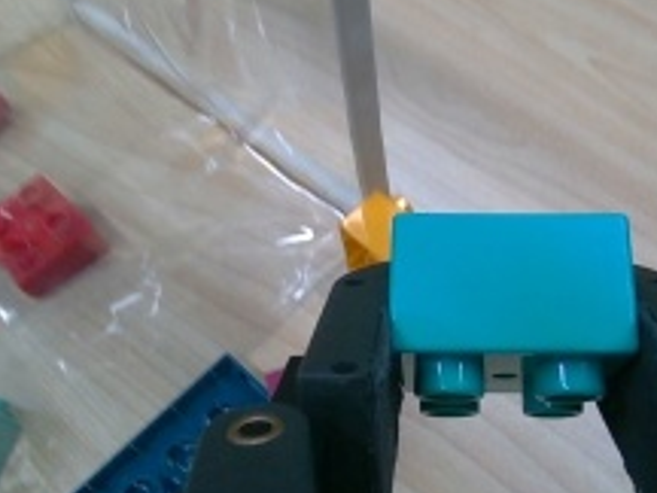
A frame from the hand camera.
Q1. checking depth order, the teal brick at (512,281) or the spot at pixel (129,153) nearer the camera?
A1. teal brick at (512,281)

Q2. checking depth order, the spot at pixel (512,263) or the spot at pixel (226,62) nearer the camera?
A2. spot at pixel (512,263)

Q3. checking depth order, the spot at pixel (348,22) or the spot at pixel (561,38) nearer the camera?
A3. spot at pixel (348,22)

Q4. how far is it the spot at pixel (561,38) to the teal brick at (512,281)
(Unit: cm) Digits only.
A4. 25.2

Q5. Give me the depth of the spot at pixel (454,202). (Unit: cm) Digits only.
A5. 26.1

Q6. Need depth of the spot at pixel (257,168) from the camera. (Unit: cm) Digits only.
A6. 28.2

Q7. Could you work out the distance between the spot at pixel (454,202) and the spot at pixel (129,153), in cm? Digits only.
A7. 13.7

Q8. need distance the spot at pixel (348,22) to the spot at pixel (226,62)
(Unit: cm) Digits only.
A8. 15.3

